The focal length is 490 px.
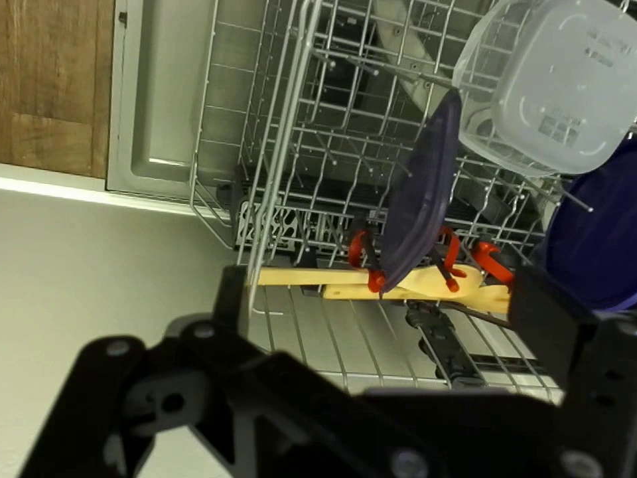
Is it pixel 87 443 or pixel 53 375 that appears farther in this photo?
pixel 53 375

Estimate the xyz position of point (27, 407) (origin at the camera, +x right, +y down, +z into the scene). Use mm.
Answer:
(-312, 180, 505)

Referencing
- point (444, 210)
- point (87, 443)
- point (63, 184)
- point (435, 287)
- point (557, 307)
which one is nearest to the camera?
point (87, 443)

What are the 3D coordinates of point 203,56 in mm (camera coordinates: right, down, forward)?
(-187, -297, 780)

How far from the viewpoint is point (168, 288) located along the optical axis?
757 mm

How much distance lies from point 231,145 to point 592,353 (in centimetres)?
80.4

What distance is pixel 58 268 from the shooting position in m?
0.73

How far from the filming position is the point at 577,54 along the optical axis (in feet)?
1.41

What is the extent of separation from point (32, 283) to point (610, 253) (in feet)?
2.39

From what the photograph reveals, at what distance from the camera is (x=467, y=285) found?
22.35 inches

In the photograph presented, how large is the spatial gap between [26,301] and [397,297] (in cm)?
50.3

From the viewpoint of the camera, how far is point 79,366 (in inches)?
3.88

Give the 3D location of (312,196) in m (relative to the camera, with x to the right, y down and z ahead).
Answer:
(-0.009, -0.054, 0.612)

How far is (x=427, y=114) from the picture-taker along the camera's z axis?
1.757ft

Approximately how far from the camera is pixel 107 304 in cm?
68.6

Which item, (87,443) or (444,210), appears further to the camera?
(444,210)

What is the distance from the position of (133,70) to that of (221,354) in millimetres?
754

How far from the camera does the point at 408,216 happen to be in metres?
0.44

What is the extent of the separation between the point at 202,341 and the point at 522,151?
0.41 meters

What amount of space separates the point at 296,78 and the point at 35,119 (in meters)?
0.82

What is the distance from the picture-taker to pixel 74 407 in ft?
0.28

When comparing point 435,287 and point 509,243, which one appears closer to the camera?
point 435,287

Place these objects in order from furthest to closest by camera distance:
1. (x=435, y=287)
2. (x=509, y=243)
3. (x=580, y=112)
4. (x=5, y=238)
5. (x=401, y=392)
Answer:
(x=5, y=238), (x=509, y=243), (x=435, y=287), (x=580, y=112), (x=401, y=392)
